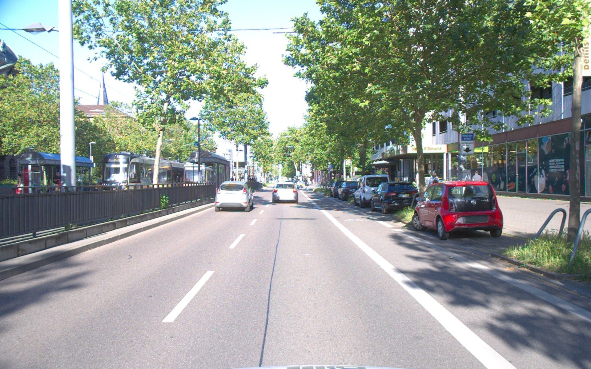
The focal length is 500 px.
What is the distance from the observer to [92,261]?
9149mm

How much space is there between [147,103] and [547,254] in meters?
17.9

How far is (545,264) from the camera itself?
27.2ft

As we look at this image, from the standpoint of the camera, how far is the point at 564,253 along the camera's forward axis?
8.43 meters

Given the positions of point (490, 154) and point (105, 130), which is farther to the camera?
point (105, 130)

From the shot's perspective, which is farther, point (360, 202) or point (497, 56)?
point (360, 202)

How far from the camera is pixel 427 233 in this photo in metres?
14.5

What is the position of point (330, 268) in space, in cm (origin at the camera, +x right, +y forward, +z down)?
(50, 845, 141)

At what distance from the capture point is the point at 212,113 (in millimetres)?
56383

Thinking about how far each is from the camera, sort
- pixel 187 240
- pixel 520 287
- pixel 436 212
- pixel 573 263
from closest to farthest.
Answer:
pixel 520 287, pixel 573 263, pixel 187 240, pixel 436 212

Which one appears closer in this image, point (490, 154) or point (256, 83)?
point (256, 83)

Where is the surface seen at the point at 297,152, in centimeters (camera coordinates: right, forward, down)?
(-47, 7281, -406)

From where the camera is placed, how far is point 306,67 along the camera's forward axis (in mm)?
17486

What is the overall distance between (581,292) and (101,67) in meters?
20.2

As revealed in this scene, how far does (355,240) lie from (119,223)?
6677mm

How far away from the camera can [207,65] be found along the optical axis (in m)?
20.1

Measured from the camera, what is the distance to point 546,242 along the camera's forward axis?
9138 mm

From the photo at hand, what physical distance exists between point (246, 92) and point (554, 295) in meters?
16.4

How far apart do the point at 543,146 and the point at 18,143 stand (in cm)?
5068

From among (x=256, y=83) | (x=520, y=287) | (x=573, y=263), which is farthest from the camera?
(x=256, y=83)

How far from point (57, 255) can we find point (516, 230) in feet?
37.4

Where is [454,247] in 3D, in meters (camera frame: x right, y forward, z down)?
(3.50, 11.30, 1.44)

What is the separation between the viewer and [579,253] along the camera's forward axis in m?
8.11
